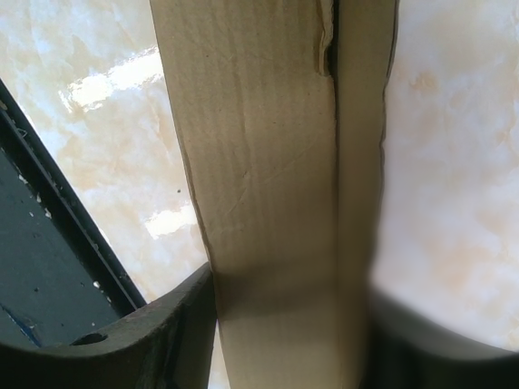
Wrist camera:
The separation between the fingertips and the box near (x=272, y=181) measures 4.7 cm.
